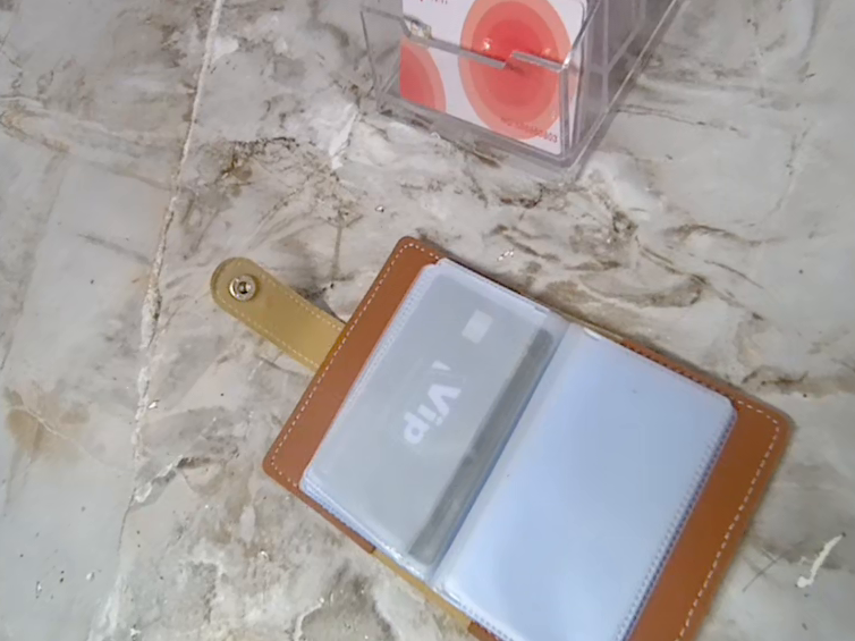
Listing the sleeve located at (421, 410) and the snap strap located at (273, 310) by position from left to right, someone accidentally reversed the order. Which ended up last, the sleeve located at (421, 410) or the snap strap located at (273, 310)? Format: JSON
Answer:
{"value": "the snap strap"}
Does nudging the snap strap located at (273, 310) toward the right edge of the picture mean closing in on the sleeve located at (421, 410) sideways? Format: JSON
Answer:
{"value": "yes"}
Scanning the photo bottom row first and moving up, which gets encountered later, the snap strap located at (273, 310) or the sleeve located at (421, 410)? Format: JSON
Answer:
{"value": "the snap strap"}
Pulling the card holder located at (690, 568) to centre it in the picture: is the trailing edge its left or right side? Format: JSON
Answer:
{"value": "right"}
